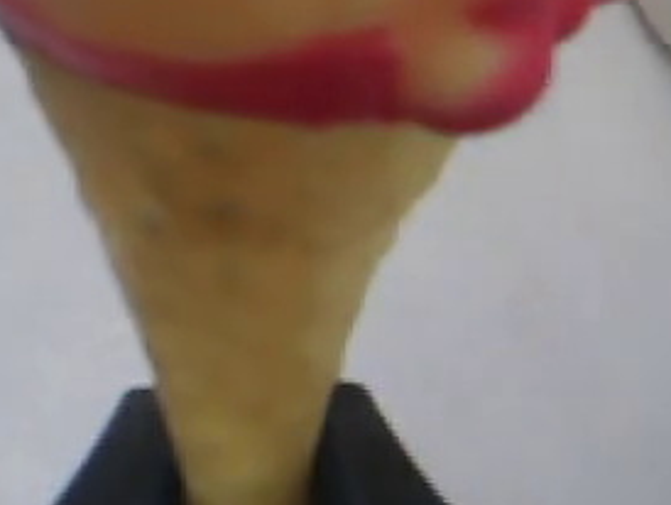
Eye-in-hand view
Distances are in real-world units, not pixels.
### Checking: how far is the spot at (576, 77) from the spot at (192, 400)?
Approximately 37.1 cm.

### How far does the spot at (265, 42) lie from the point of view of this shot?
That's 7.0 cm.

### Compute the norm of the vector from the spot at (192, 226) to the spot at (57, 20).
~2.0 cm

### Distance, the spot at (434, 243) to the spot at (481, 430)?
Close to 6.7 cm.

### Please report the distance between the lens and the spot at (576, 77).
Close to 44.6 cm.

